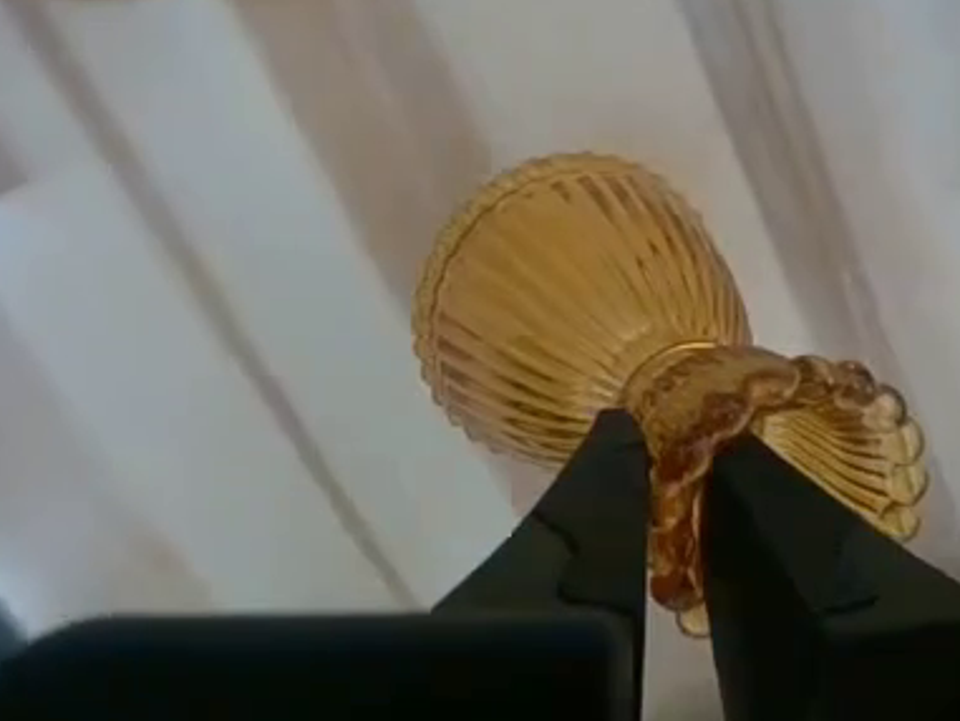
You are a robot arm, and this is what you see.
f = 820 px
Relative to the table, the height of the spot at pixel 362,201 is 0.0 centimeters.
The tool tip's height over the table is 10.1 centimeters.
